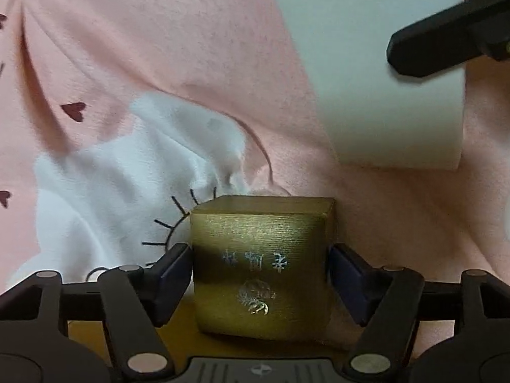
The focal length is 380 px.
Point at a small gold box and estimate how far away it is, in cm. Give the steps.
Pixel: (263, 270)
Edges: (193, 268), (326, 268)
Size in pixels = 326 - 193 = 133 px
Physical size ≈ 4.8 cm
Distance = focal length * physical size / size in pixels = 380 * 4.8 / 133 = 13.7 cm
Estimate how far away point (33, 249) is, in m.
0.161
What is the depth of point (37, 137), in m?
0.154
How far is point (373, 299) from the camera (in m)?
0.097
